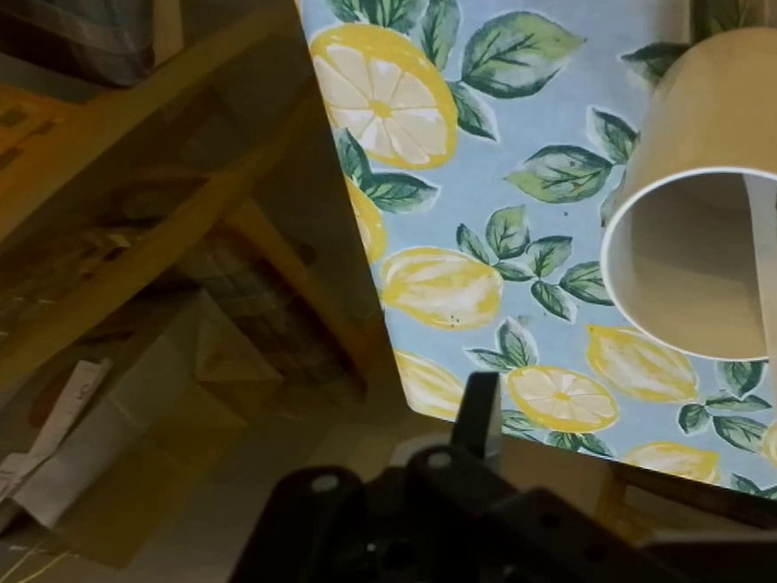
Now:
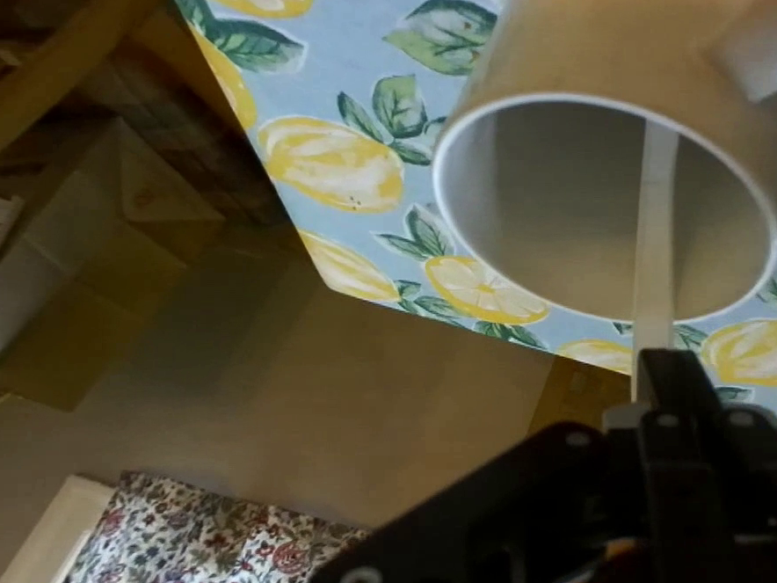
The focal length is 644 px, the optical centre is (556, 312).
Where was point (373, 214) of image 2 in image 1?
[468, 331]
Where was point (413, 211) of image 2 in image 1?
[505, 324]
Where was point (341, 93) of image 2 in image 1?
[461, 225]
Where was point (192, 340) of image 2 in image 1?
[236, 502]
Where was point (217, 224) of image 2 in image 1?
[275, 384]
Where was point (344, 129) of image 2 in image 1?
[457, 255]
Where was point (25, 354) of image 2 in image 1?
[90, 509]
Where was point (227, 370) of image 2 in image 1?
hidden
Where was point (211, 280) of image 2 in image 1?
[258, 442]
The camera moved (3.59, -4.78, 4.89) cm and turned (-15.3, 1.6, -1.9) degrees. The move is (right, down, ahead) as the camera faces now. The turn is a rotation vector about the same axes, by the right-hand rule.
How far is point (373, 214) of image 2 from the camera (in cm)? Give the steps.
Match in image 1: (468, 331)
Lens distortion: small
Without the rotation = (468, 331) rotated by (15.3, -1.6, 1.9) degrees = (449, 152)
Parallax in x = 449 - 373 = 76 px
Pixels from centre = 449 - 556 = -107 px
Depth = (focal length * move right - pixels from centre * move ahead) / parallax = (644 * 3.59 - (-107) * 4.89) / 76 = (2311.96 - (-523.23)) / 76 = 2835.19 / 76 = 37.3 cm
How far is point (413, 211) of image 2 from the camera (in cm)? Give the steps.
Match in image 1: (505, 324)
Lens distortion: small
Without the rotation = (505, 324) rotated by (15.3, -1.6, 1.9) degrees = (487, 146)
Parallax in x = 487 - 413 = 74 px
Pixels from centre = 487 - 556 = -69 px
Depth = (focal length * move right - pixels from centre * move ahead) / parallax = (644 * 3.59 - (-69) * 4.89) / 74 = (2311.96 - (-337.41)) / 74 = 2649.37 / 74 = 35.8 cm
